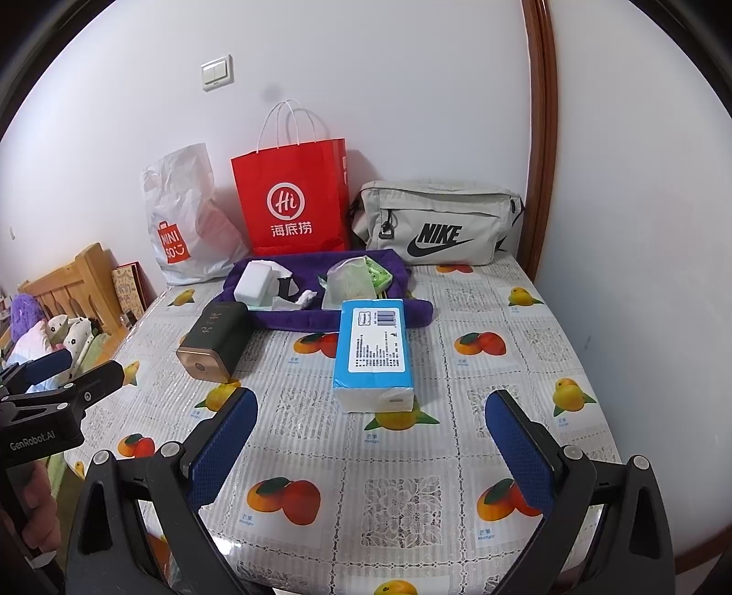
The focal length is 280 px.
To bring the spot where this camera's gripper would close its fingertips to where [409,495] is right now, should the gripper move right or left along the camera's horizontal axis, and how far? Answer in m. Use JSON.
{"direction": "right", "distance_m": 0.037}

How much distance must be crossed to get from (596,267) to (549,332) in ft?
0.682

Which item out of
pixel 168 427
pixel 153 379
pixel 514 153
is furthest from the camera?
pixel 514 153

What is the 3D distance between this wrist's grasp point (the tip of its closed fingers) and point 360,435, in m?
0.205

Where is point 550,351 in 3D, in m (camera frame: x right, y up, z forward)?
(0.285, -0.064, 0.384)

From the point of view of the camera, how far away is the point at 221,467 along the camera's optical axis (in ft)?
0.240

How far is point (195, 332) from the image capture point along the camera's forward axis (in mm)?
368

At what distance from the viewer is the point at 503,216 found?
550mm

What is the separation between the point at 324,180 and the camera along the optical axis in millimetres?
517

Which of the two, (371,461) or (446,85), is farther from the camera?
(446,85)

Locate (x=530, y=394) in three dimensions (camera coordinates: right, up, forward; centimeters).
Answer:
(21.4, -11.2, 32.6)

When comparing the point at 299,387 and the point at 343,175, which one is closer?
the point at 299,387

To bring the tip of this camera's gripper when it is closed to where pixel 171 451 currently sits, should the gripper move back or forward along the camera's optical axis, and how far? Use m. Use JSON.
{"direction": "back", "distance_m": 0.068}

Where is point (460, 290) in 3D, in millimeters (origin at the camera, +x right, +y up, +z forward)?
(172, 41, 528)

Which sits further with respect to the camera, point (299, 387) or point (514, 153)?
point (514, 153)

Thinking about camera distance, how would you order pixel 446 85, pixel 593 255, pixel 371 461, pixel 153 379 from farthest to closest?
1. pixel 446 85
2. pixel 593 255
3. pixel 153 379
4. pixel 371 461

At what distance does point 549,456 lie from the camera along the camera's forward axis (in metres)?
0.063

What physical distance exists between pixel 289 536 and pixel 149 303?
40.79 inches

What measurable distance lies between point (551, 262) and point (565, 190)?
0.646 ft

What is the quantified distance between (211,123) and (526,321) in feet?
2.785

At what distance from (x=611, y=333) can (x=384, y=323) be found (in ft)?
1.498

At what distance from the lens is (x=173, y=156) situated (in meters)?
0.399

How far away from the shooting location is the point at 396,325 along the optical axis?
36.7 cm

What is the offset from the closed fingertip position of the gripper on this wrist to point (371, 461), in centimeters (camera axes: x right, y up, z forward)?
(-0.2, -12.6, 14.7)

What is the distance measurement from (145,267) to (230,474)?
0.879 meters

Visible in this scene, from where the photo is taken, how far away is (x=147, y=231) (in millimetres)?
679

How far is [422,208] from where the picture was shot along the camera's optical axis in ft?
1.788
